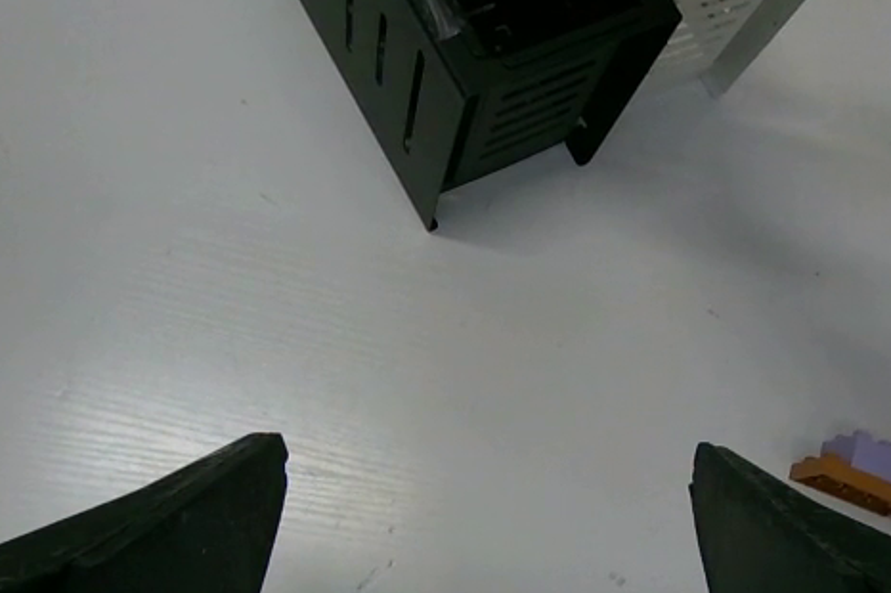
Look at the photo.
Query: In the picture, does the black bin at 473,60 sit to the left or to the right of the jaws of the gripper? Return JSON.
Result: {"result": "left"}
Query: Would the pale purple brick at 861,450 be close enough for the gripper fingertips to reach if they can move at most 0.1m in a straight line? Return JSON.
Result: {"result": false}
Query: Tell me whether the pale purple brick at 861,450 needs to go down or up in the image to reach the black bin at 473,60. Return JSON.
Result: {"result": "up"}
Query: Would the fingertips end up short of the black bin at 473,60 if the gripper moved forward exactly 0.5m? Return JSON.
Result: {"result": false}
